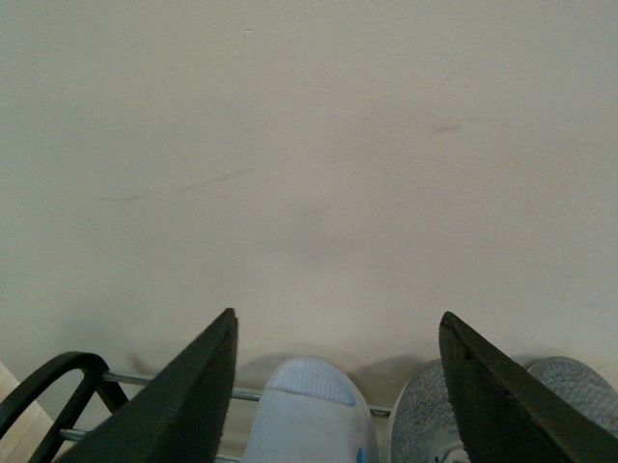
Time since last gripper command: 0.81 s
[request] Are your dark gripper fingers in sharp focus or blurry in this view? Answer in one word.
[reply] Blurry
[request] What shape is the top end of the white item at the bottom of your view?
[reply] Its top end is rounded.
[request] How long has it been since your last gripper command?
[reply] It has been 0.81 s since the last gripper command.
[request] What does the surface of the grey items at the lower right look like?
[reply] They have a speckled, mottled grey surface.
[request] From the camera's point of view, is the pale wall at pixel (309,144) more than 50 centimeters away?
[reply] no
